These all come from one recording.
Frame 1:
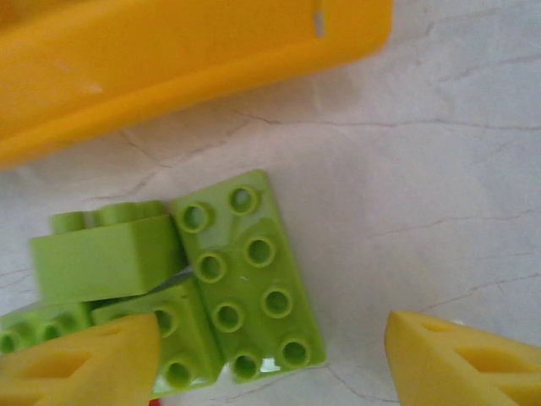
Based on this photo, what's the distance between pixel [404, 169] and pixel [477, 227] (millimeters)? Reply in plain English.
The direct distance between pixel [404, 169] and pixel [477, 227] works out to 28 mm.
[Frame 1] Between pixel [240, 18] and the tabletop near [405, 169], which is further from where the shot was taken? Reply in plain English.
Comparing the tabletop near [405, 169] with pixel [240, 18], the object at greater depth is the tabletop near [405, 169].
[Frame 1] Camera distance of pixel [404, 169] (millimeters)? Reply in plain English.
Pixel [404, 169] is at a depth of 104 mm.
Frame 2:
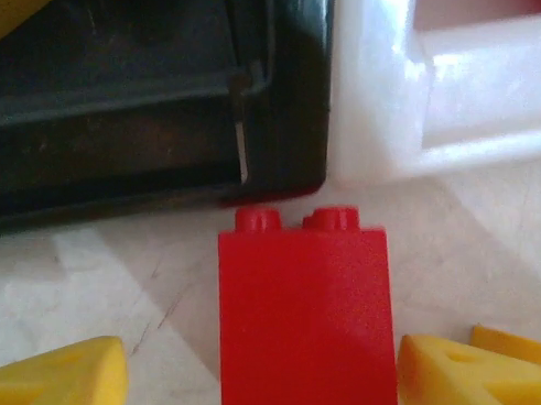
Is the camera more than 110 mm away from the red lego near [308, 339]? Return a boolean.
False
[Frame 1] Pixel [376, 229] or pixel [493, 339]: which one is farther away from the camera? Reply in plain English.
Of pixel [376, 229] and pixel [493, 339], the more remote from the camera is pixel [376, 229].
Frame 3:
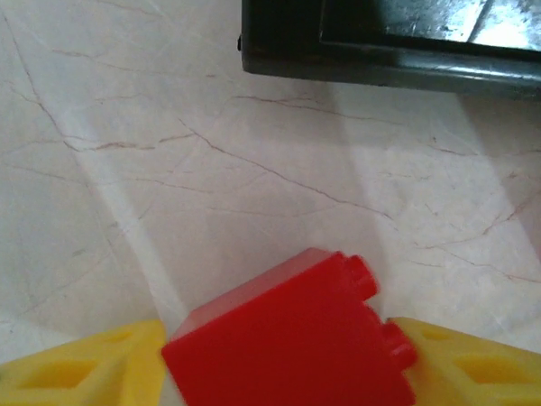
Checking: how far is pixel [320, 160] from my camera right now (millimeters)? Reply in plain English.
The range from the camera to pixel [320, 160] is 100 mm.
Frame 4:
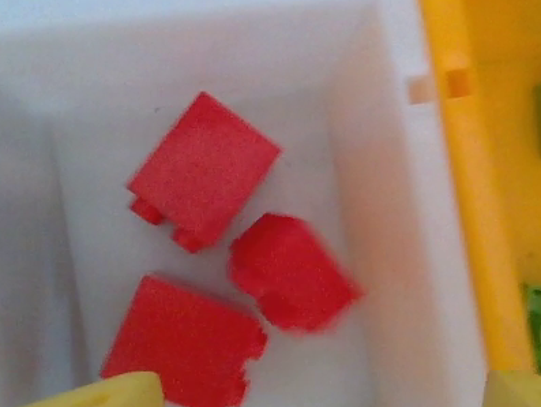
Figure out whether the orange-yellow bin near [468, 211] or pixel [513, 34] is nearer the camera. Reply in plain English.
Between the orange-yellow bin near [468, 211] and pixel [513, 34], the nearer to the camera turns out to be the orange-yellow bin near [468, 211].
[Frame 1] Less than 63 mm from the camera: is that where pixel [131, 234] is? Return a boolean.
False
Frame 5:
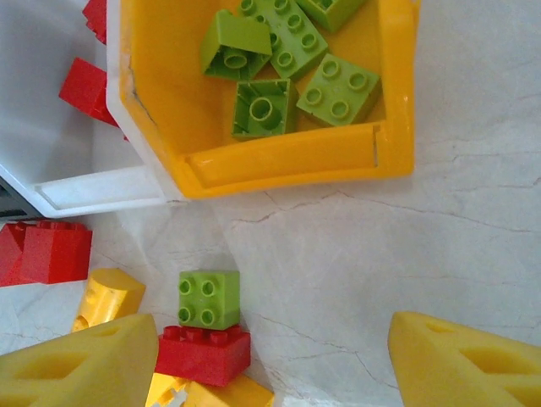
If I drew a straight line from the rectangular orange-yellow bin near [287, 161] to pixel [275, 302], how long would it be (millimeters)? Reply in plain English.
The Euclidean distance from the rectangular orange-yellow bin near [287, 161] to pixel [275, 302] measures 87 mm.
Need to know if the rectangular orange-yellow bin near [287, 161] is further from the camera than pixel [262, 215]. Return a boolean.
False
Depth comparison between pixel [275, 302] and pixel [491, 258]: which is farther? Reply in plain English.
Of the pair pixel [275, 302] and pixel [491, 258], the one farther out is pixel [275, 302].
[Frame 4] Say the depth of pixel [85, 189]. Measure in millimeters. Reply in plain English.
Pixel [85, 189] sits 194 mm from the camera.
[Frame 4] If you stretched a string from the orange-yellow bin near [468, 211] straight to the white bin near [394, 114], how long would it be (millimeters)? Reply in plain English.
The Euclidean distance from the orange-yellow bin near [468, 211] to the white bin near [394, 114] measures 30 mm.
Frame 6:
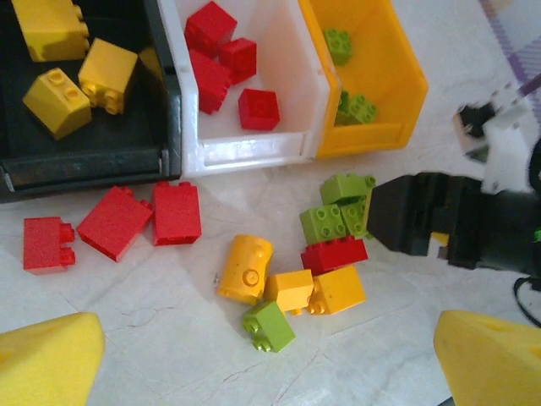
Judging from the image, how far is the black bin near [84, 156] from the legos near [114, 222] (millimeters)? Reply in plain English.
The distance of the black bin near [84, 156] from the legos near [114, 222] is about 46 mm.
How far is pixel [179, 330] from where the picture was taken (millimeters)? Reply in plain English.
Pixel [179, 330] is at a depth of 244 mm.
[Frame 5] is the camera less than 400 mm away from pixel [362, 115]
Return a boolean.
True
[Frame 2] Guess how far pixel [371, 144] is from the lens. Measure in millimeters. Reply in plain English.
Relative to the camera, pixel [371, 144] sits at a depth of 76 mm.
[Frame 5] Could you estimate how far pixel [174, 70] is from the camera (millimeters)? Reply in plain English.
Measured from the camera, pixel [174, 70] is 172 mm away.
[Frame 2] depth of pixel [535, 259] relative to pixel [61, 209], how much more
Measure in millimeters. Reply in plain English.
Subtracting the depth of pixel [61, 209] from that of pixel [535, 259] gives 37 mm.
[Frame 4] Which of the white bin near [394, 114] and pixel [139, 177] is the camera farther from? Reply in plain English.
Depth comparison of the white bin near [394, 114] and pixel [139, 177]: the farther is pixel [139, 177].
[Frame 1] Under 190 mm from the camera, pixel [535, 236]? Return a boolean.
True
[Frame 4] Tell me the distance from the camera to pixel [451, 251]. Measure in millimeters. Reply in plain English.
From where the picture was taken, pixel [451, 251] is about 126 mm away.
